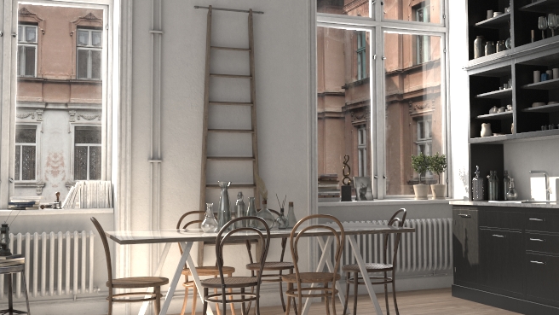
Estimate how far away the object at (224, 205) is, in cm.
600.7
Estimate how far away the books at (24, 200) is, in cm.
657.9
